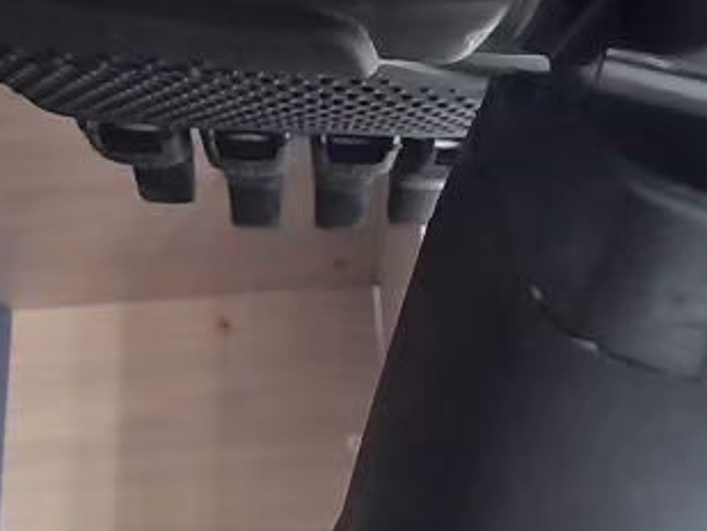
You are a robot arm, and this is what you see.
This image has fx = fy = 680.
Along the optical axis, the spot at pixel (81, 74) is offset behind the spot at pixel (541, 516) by 3.1 centimeters.
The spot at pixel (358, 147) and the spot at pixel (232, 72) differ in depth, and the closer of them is the spot at pixel (232, 72).
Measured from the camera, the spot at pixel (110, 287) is 60.6 centimeters away.
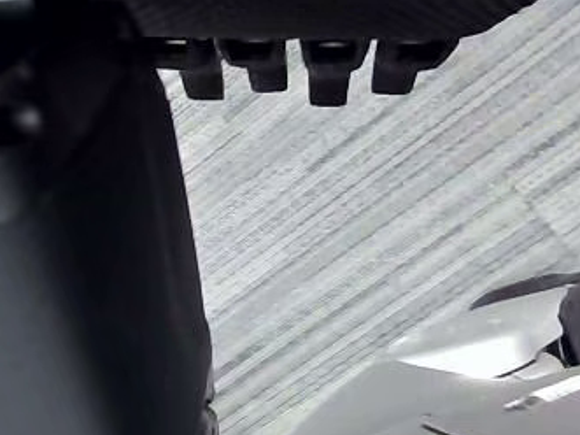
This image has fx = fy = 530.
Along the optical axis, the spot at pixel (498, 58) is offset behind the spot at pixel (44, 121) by 53.5 centimeters.
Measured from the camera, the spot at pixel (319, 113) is 63.3 centimeters away.
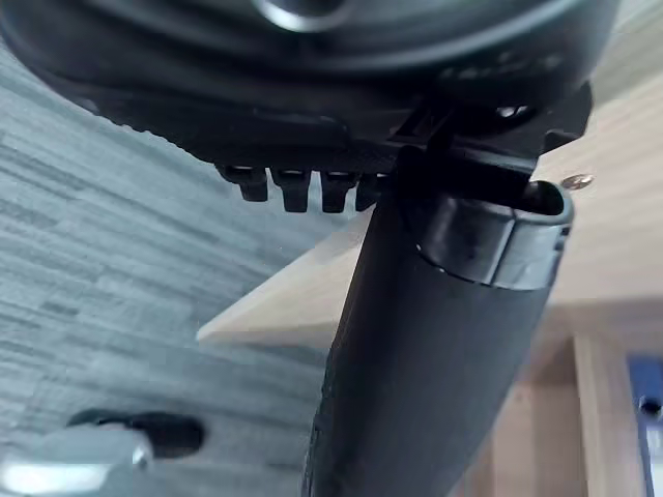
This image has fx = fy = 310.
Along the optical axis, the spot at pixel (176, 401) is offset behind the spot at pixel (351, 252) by 41.7 centimeters.
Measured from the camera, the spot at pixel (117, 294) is 55.3 centimeters away.
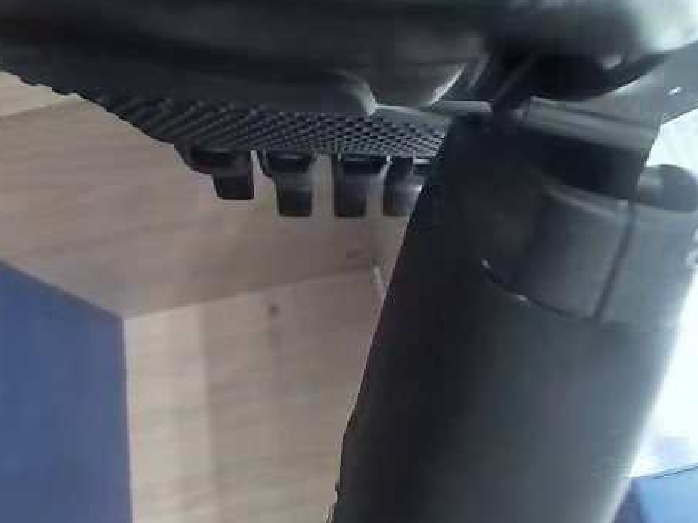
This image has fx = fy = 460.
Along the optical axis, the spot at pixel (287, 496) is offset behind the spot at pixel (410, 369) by 47.7 centimeters.
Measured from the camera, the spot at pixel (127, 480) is 53.4 centimeters away.
